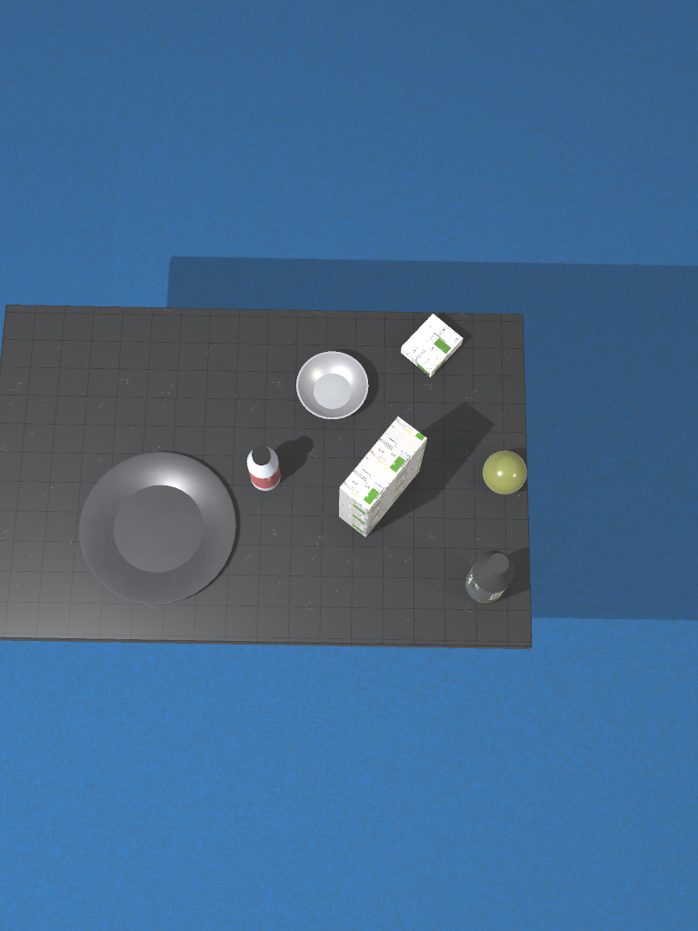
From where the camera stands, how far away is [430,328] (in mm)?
2087

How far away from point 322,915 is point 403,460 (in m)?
1.359

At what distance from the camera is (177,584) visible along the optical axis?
1977mm

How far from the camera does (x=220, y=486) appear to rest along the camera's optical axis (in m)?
2.020

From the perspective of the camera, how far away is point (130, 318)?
212.0 centimetres

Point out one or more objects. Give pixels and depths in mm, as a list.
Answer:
- plate (157, 527): 2011 mm
- ball (504, 472): 1973 mm

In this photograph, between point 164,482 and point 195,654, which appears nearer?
point 164,482

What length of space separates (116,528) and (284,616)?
31.8 cm

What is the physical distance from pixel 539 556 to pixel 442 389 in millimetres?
995

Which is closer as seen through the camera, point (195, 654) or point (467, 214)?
point (195, 654)

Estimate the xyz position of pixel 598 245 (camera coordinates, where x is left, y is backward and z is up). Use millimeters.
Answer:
(-666, -3201, 586)

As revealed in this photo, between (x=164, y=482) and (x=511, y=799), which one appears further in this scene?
(x=511, y=799)

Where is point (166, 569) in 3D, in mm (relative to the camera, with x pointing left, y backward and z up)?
(303, -1991, -173)

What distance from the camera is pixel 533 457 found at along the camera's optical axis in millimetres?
3035

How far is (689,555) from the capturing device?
2969 millimetres

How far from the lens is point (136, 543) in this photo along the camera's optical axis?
2.003 m

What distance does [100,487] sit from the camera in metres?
2.018

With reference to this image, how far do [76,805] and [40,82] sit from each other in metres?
1.940
